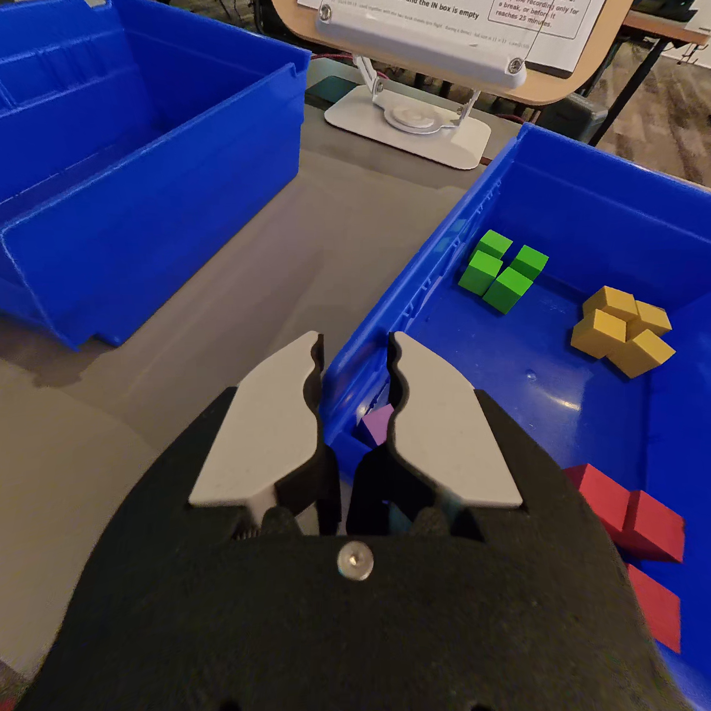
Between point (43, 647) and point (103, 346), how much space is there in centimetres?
15.8

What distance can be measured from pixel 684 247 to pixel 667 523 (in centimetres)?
21.1

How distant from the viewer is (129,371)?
0.199 m

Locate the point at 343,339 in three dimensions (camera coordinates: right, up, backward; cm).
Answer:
(-0.9, 1.3, -23.4)

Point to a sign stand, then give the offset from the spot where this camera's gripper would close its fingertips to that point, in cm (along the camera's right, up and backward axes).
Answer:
(411,123), offset (8.0, 31.9, -27.6)

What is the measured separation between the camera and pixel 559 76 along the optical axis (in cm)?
28.8

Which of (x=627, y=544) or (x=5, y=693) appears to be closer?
(x=5, y=693)

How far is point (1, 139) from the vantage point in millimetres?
246

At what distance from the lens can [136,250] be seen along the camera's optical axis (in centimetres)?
18.1

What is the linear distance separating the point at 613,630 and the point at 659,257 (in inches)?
12.48

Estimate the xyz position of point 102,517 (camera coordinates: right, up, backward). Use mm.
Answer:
(-133, -85, -157)

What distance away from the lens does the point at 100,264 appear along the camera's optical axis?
6.40 inches

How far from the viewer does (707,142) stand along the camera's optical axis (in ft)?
8.452

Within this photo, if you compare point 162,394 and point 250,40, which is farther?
point 250,40

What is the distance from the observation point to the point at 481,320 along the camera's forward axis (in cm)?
25.8

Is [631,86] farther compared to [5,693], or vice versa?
[631,86]

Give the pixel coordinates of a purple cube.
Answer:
[379,423]

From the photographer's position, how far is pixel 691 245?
233mm

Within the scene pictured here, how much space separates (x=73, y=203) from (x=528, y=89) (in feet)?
1.290
